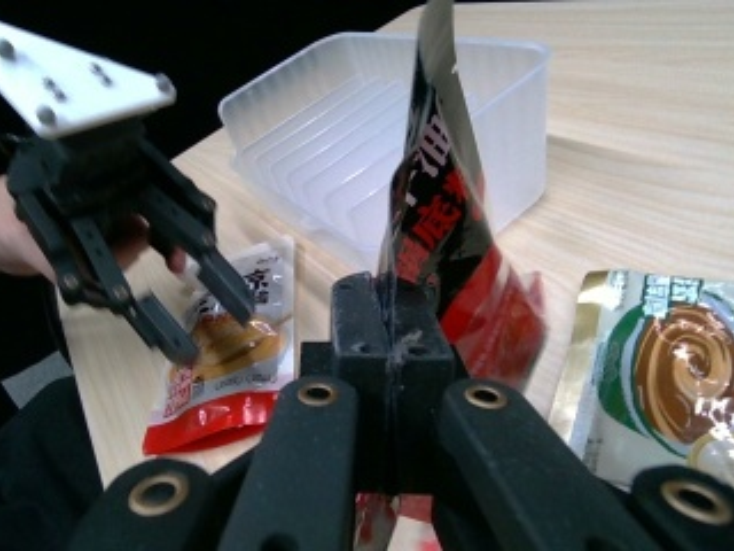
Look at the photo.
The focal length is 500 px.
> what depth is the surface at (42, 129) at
199 mm
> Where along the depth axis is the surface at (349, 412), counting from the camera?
66 mm
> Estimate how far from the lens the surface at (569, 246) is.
291 mm
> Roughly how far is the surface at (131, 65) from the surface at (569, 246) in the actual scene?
990 mm
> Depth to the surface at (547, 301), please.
268 mm
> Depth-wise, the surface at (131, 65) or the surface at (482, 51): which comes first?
The surface at (482, 51)
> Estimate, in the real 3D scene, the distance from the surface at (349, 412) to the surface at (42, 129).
205 mm
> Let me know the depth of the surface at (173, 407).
278 mm
